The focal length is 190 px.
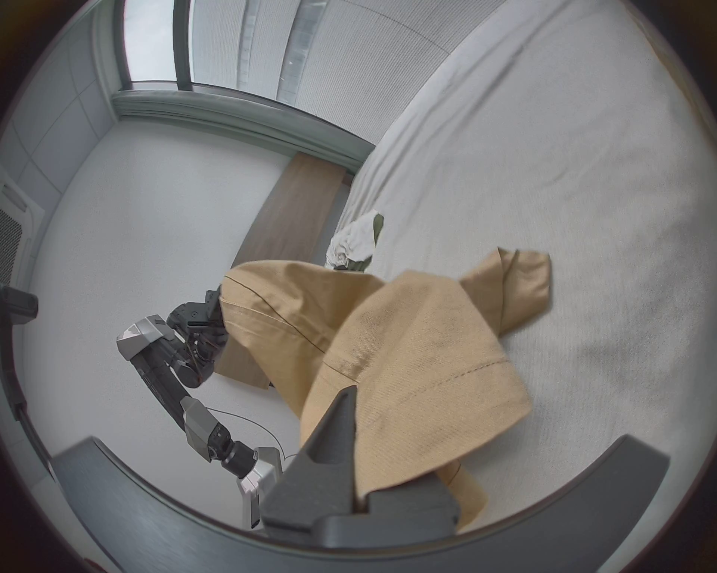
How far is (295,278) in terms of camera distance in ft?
0.618

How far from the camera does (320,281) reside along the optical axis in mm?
187

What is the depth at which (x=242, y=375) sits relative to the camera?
830mm

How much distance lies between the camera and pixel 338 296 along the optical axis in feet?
0.603

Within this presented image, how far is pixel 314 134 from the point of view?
3.375 feet

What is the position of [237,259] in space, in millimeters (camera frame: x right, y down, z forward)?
(-658, -148, 944)

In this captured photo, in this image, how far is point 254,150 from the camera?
115.1 centimetres

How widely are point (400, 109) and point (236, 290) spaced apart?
1277 millimetres

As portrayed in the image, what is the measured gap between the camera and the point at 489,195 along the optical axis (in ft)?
0.611

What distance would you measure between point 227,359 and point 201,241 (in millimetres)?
687

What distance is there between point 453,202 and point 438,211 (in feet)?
0.102

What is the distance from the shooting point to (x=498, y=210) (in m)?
0.170

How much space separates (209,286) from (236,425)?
761 mm

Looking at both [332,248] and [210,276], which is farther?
[210,276]

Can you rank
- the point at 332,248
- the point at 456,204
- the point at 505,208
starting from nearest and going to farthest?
the point at 505,208 < the point at 456,204 < the point at 332,248

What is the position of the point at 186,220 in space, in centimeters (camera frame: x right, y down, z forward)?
(-105.3, -40.8, 90.2)

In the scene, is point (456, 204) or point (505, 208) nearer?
point (505, 208)

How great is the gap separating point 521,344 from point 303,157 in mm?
1539

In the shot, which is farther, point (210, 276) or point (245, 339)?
point (210, 276)

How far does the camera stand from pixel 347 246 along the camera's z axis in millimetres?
581

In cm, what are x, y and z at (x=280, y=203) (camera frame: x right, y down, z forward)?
(-47.5, -51.3, 108.1)

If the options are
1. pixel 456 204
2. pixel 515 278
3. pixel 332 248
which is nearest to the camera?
pixel 515 278

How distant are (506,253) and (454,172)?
0.201 m
